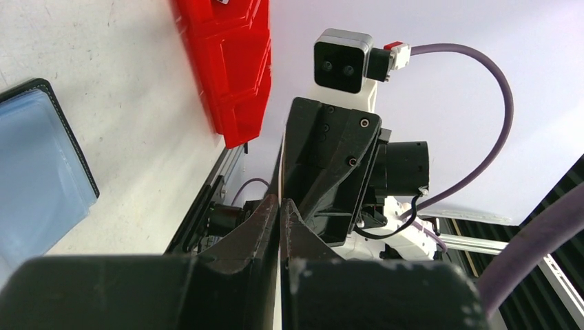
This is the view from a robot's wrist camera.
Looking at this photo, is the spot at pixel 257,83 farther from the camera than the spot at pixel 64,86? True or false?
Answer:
True
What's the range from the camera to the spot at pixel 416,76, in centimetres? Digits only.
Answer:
66.3
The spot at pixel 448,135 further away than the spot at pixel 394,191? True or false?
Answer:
True
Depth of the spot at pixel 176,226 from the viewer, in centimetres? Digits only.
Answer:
44.2
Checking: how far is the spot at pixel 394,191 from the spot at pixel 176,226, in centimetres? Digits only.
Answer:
31.5
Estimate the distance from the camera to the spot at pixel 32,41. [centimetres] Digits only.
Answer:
18.2
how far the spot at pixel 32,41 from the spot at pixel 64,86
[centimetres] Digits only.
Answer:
3.5
